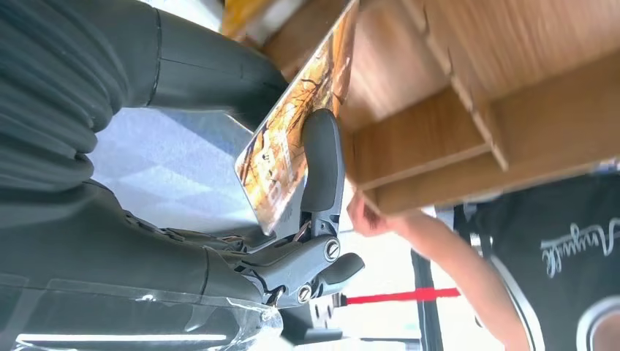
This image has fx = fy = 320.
Is the point at (509, 317) less than 100 cm from the camera? True or false?
Answer:
True.
distance camera the point at (509, 197)
Use centimetres.
Answer:
Estimated at 81.0 cm.
the depth at the point at (526, 330) (centimetres)?
Answer:
Around 67.5 cm.
Camera-to-point at (310, 310) range (centimetres)?
Answer:
I'd estimate 120.1 cm.
What's the camera's distance to the point at (508, 268) (centimetres)?
Answer:
76.1 cm.
